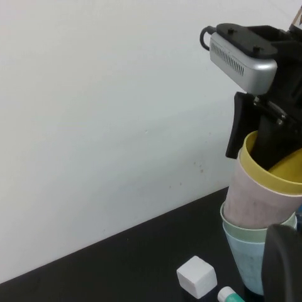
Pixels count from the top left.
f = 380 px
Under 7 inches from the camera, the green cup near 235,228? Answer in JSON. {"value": false}
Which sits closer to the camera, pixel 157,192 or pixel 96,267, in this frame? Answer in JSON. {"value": "pixel 96,267"}
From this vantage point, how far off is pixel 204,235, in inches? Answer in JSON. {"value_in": 22.7}
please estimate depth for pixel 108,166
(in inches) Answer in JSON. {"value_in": 24.0}
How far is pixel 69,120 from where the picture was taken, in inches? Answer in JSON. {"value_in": 22.3}
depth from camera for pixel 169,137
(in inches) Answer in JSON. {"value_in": 25.1}
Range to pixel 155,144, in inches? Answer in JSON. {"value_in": 24.9}
